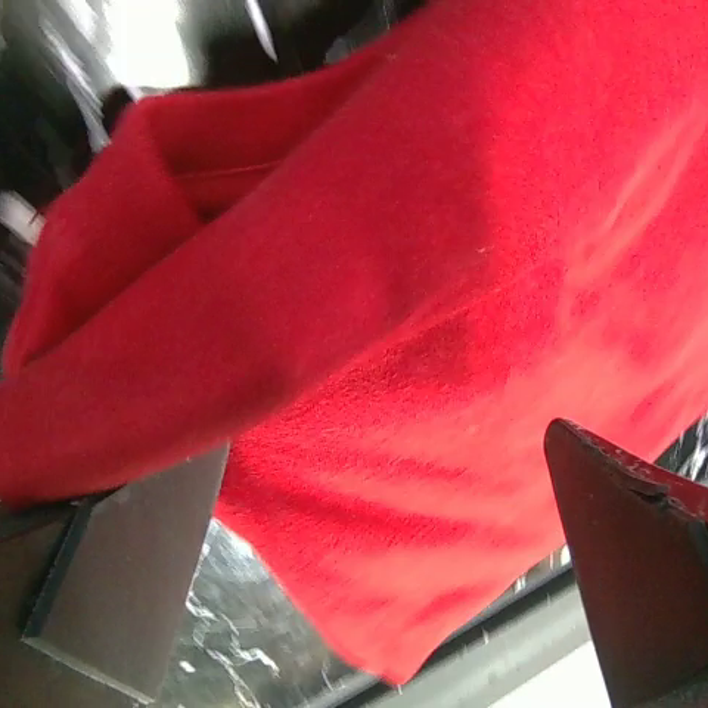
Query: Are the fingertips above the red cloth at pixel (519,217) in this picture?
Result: no
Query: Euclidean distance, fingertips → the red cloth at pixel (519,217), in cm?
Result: 6.4 cm
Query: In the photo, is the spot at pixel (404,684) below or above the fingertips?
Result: below
